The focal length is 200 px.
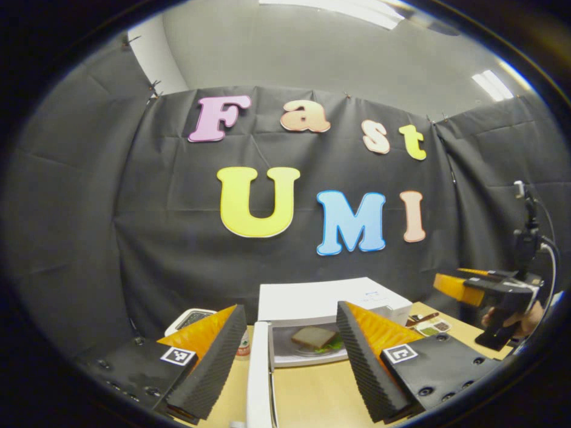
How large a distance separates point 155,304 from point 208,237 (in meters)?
0.458

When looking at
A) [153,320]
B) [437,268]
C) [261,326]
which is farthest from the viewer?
[437,268]

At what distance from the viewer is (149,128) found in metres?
0.722

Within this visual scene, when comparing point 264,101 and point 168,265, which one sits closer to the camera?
point 168,265

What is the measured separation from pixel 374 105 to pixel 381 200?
0.783 meters

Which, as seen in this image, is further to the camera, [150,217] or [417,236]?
[417,236]

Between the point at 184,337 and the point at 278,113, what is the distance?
1075 mm

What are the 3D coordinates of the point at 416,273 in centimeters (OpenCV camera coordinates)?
(73.5, 37.6, 85.9)

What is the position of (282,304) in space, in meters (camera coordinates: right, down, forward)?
(-0.010, 0.282, 0.484)

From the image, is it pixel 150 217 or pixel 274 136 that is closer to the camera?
pixel 150 217

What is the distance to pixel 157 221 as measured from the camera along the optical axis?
26.96 inches

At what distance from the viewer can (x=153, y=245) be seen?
2.181ft

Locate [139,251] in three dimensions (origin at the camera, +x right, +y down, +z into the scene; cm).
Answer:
(-62.7, 17.7, 64.1)

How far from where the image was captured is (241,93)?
35.43 inches

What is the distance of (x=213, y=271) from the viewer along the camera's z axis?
0.711 m

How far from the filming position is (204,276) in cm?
69.8

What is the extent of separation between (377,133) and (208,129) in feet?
3.093

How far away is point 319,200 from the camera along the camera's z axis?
0.847 metres

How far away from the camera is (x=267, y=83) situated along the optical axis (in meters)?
1.803

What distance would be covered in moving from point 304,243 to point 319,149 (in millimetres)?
515

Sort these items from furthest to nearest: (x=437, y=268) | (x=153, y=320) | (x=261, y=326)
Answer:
(x=437, y=268), (x=153, y=320), (x=261, y=326)

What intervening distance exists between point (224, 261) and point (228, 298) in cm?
18.0

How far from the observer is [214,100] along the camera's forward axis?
0.855 meters
